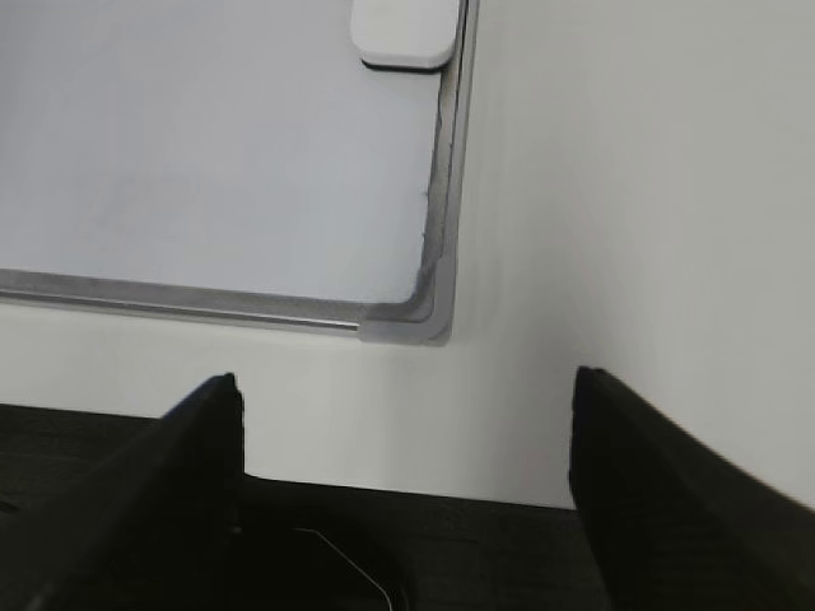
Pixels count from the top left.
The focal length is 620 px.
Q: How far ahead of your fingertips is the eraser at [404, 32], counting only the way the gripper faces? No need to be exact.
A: 12 in forward.
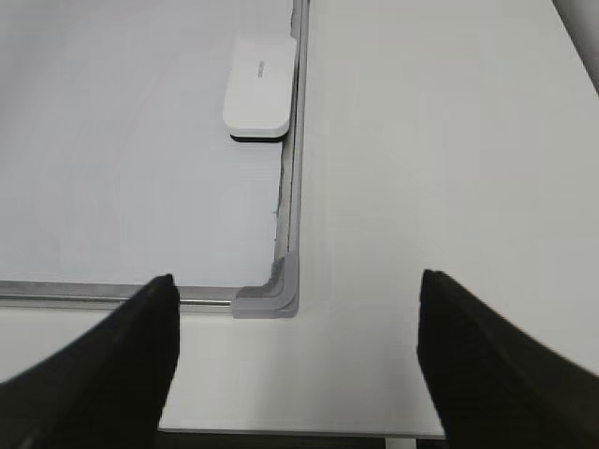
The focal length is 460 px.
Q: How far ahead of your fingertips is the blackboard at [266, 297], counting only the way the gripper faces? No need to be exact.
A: 7 in forward.
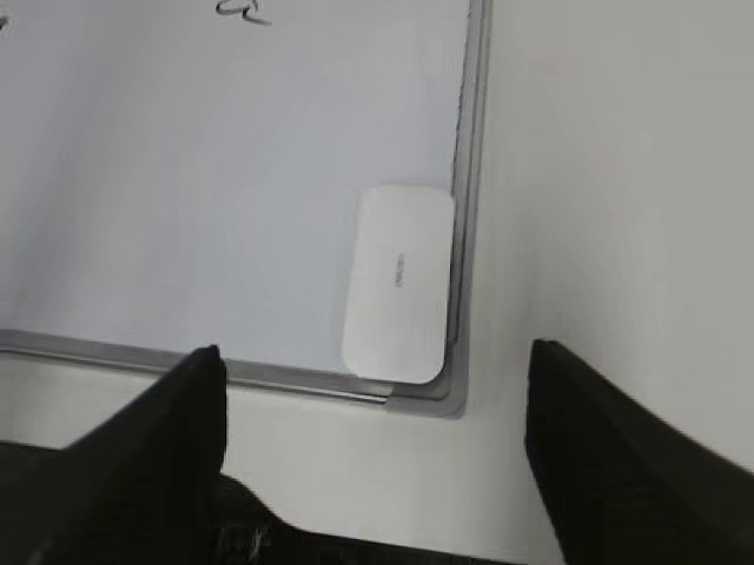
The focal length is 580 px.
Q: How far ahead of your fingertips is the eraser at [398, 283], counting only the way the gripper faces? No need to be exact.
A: 9 in forward.
